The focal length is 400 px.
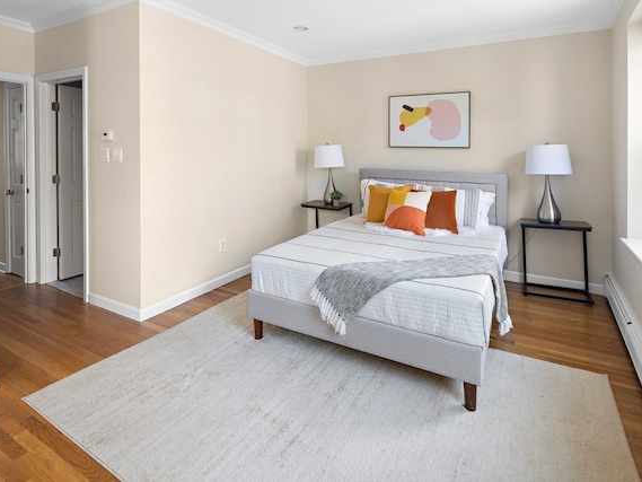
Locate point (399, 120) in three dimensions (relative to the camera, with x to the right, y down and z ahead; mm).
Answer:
(892, -1359, 4445)

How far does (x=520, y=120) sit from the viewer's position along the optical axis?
3837 mm

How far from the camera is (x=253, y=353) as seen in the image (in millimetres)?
2670

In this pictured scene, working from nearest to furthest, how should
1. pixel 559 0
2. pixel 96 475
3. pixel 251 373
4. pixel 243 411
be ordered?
pixel 96 475
pixel 243 411
pixel 251 373
pixel 559 0

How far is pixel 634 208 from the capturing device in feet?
9.19

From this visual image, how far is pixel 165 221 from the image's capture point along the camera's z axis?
3377 mm

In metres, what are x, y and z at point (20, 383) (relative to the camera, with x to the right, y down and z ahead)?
(-1.72, 0.82, 2.35)

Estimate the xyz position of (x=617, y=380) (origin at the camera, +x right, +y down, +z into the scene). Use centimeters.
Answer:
(173, 81, 224)

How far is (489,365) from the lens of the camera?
8.07 ft

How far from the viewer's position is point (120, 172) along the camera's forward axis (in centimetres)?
323

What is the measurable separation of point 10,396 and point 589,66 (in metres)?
4.92

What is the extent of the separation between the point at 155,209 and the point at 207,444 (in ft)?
6.63

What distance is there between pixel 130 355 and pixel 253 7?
2801 millimetres

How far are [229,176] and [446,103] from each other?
93.6 inches

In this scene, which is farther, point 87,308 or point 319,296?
point 87,308

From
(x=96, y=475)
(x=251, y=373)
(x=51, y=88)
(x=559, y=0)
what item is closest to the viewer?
(x=96, y=475)

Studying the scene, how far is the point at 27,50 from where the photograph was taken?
148 inches

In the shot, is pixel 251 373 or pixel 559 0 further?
pixel 559 0

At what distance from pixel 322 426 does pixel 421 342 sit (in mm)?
667

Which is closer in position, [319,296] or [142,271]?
[319,296]

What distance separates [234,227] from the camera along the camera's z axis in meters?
4.16

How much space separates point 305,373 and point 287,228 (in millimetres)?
2772

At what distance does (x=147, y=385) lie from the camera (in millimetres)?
2324
